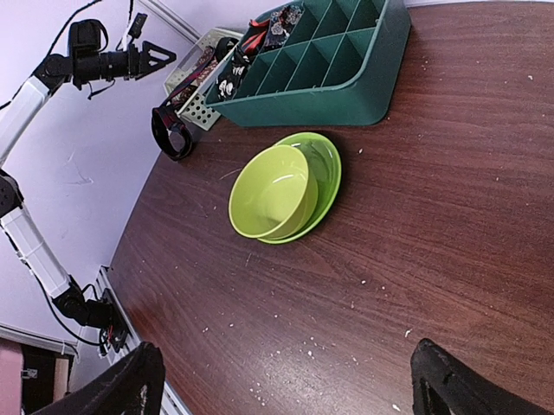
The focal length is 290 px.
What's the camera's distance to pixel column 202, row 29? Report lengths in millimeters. 723
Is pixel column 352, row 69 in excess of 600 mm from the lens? No
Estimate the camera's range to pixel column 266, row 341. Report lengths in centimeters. 30.9
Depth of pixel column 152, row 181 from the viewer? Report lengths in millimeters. 695
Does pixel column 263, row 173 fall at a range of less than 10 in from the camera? No
